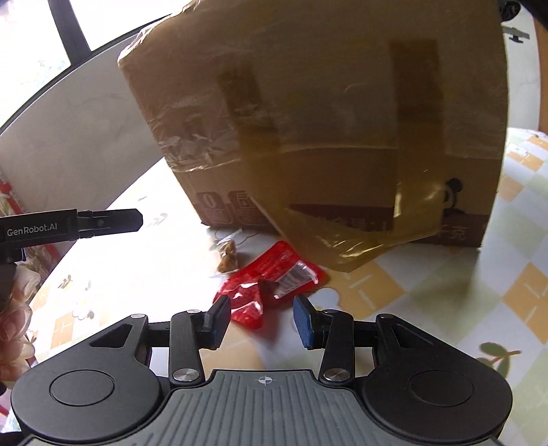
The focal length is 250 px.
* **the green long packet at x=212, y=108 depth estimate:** not in view
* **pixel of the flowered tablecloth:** x=445, y=309
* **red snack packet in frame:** Y
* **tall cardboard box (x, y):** x=325, y=120
